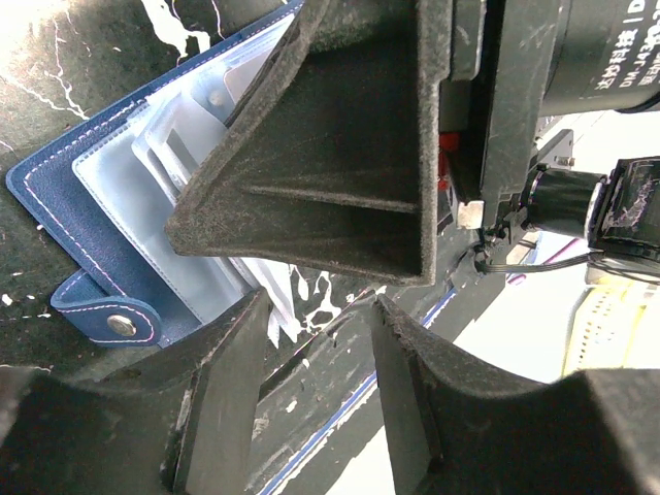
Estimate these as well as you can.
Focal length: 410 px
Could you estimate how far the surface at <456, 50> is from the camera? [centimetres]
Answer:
6.5 centimetres
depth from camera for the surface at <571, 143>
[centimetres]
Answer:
44.5 centimetres
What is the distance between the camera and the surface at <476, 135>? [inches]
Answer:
3.8 inches
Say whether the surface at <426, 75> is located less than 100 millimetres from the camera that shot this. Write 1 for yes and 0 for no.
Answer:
1
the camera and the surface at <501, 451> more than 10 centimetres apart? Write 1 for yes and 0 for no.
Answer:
0
